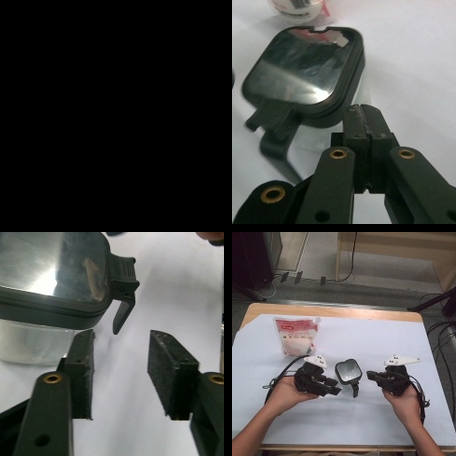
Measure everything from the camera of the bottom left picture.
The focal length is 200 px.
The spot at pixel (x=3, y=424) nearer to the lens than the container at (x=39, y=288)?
Yes.
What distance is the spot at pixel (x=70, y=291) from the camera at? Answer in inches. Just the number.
4.3
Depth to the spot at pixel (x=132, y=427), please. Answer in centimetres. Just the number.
17.9
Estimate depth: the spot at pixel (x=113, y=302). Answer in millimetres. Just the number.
233
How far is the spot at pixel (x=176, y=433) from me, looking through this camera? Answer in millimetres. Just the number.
192
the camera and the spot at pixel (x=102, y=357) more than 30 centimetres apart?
No.
